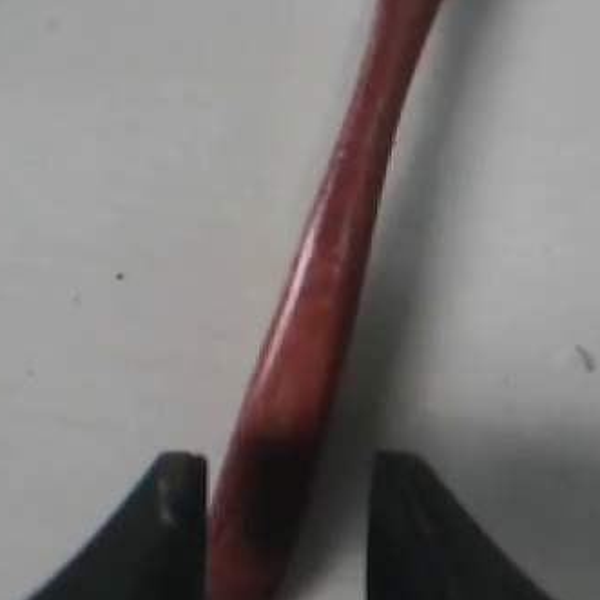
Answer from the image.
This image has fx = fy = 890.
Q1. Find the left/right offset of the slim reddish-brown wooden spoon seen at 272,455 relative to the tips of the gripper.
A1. 0.3cm left.

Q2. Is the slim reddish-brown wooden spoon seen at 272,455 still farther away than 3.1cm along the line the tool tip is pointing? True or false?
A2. False.

